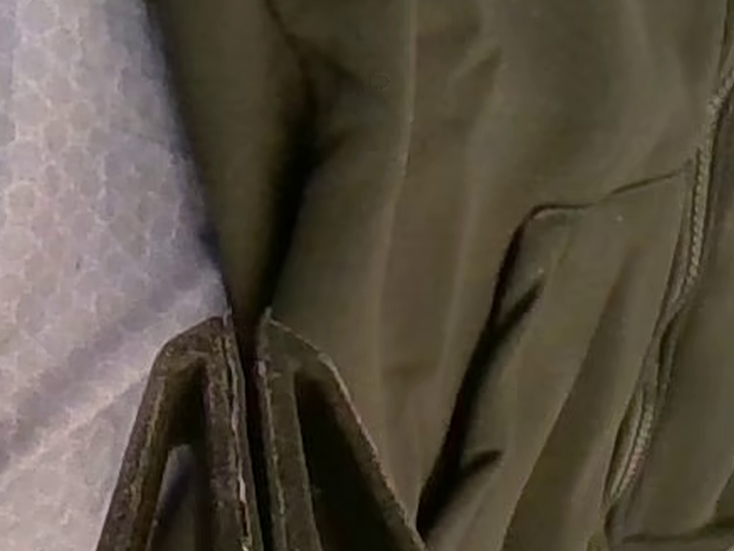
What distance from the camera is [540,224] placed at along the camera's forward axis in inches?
13.01

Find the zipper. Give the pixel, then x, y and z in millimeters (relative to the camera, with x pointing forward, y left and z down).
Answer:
(721,110), at (389, -110, -52)

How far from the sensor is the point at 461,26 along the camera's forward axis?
28.7 centimetres

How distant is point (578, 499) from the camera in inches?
15.51

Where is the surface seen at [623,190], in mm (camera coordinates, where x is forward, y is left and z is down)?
(356, -74, -24)

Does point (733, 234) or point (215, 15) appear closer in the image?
point (215, 15)

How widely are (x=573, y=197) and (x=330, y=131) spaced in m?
0.119

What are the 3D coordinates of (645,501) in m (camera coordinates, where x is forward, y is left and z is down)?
(0.445, -0.105, 0.088)

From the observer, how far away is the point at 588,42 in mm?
319

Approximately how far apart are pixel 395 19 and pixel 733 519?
0.338 m

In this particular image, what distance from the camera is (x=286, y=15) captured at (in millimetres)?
231

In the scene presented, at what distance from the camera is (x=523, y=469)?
358mm

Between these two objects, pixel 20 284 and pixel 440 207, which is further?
pixel 440 207

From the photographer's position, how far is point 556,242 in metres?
0.336

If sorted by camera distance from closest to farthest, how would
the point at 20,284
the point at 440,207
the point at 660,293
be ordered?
the point at 20,284 → the point at 440,207 → the point at 660,293

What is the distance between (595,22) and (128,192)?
5.75 inches

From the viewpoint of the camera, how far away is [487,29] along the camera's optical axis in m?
0.294

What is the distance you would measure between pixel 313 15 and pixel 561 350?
0.160 m
